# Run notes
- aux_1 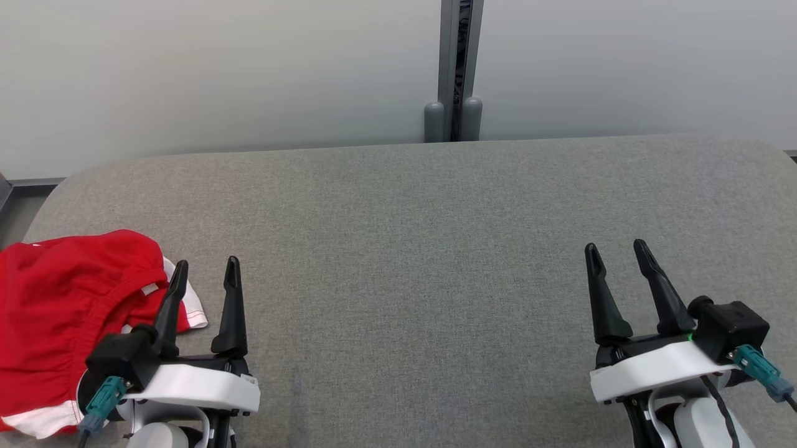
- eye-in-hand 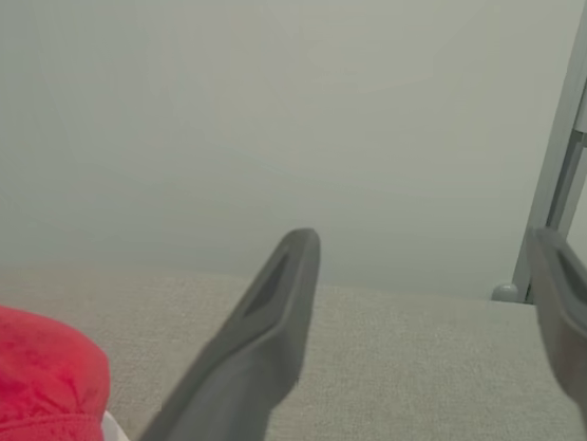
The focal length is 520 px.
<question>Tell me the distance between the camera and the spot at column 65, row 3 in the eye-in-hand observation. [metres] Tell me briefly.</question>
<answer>It's 0.677m away.</answer>
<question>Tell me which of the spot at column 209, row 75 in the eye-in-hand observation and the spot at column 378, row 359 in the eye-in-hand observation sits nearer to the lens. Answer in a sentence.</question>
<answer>The spot at column 378, row 359 in the eye-in-hand observation is closer.</answer>
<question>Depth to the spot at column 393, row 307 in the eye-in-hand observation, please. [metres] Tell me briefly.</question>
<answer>Its depth is about 0.439m.</answer>
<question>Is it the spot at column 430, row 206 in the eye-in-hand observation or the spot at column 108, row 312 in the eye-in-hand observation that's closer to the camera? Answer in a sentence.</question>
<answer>The spot at column 108, row 312 in the eye-in-hand observation is nearer.</answer>
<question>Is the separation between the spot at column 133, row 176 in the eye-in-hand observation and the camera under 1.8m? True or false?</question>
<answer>true</answer>
